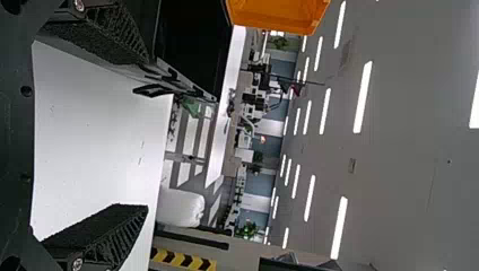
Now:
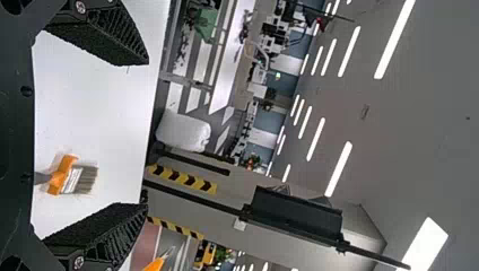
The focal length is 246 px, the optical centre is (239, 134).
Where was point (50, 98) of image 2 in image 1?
[77, 201]
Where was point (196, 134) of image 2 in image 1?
[189, 208]
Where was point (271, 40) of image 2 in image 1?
[252, 107]
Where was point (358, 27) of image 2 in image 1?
[329, 89]
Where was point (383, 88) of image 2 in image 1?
[364, 141]
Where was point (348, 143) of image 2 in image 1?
[343, 199]
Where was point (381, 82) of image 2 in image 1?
[361, 136]
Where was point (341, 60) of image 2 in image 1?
[319, 119]
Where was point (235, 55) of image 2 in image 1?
[224, 128]
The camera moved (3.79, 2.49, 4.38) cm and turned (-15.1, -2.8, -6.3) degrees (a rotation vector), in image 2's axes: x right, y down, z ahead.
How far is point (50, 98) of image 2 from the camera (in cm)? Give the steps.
Same point in image 1: (77, 201)
Lens distortion: small
Without the rotation = (77, 201) rotated by (15.1, 2.8, 6.3) degrees = (95, 117)
Disparity in x = 95 − 50 = 45 px
Pixels from centre = 95 − 239 = -144 px
Depth = (focal length × move right − pixels from centre × move ahead) / disparity = (246 × 3.79 − (-144) × 4.38) / 45 = (932.34 − (-630.72)) / 45 = 1563.06 / 45 = 34.7 cm
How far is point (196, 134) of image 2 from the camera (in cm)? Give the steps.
Same point in image 1: (189, 208)
Lens distortion: small
Without the rotation = (189, 208) rotated by (15.1, 2.8, 6.3) degrees = (199, 136)
Disparity in x = 199 − 196 = 3 px, too small to triangulate
Depth by eye ≈ 259.7 cm
